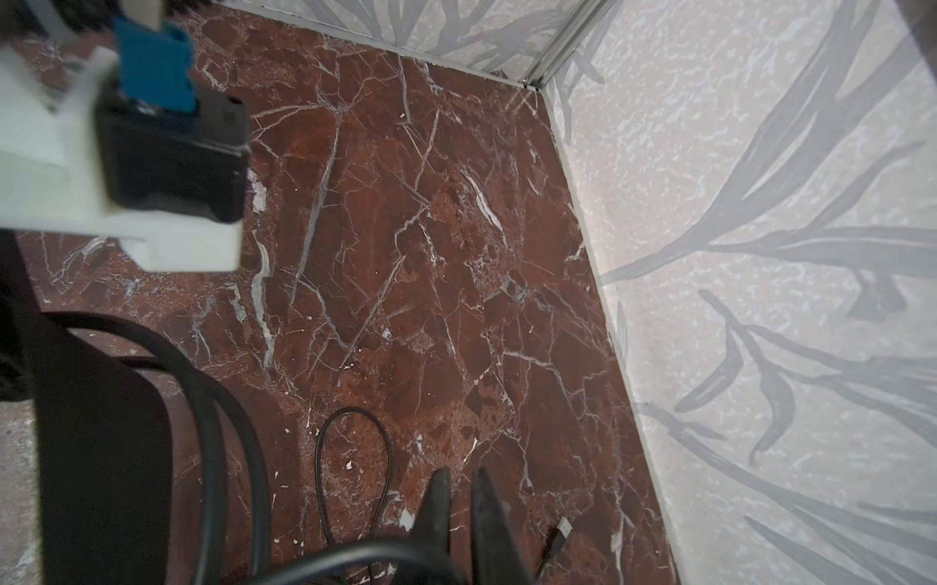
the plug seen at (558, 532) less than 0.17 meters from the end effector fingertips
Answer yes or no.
no
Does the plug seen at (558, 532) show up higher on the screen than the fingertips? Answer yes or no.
no
